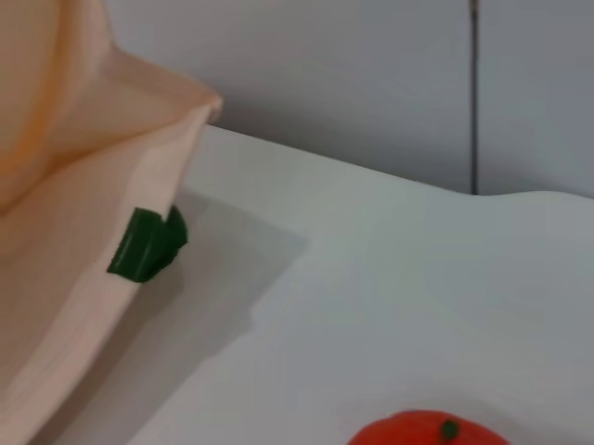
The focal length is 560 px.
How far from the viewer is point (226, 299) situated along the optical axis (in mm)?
355

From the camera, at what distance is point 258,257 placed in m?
0.376

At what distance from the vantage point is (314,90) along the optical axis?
448 millimetres

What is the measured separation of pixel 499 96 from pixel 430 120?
0.185 ft

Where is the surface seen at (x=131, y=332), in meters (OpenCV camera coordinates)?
(-0.108, 0.068, 0.355)

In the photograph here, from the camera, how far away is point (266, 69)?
0.463 meters

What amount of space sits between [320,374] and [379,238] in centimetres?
10.4

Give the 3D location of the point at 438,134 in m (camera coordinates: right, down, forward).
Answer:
(0.098, -0.065, 0.409)

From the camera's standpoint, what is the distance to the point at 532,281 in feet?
1.073

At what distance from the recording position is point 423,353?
0.301m

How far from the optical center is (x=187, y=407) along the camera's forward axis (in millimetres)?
301

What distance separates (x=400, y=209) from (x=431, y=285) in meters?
0.068

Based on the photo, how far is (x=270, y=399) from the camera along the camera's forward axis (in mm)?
294

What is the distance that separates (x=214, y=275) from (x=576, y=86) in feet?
0.818

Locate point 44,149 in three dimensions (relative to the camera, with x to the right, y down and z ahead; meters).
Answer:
(-0.185, -0.053, 0.406)

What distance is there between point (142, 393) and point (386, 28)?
272 millimetres

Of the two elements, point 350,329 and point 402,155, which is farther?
point 402,155

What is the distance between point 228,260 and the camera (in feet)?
1.252

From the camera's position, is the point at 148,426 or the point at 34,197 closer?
the point at 148,426

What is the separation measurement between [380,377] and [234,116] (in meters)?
0.316
